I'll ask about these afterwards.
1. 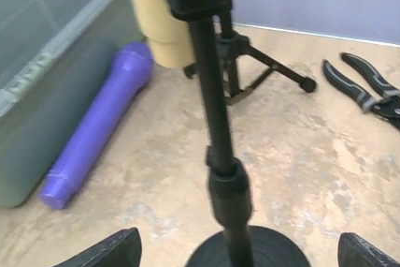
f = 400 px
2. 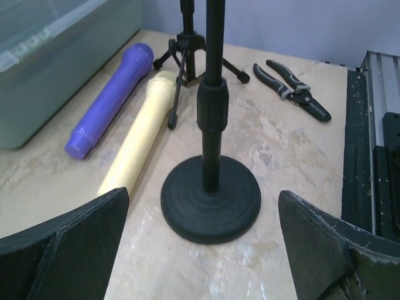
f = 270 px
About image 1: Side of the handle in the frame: right.
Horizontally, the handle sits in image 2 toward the right.
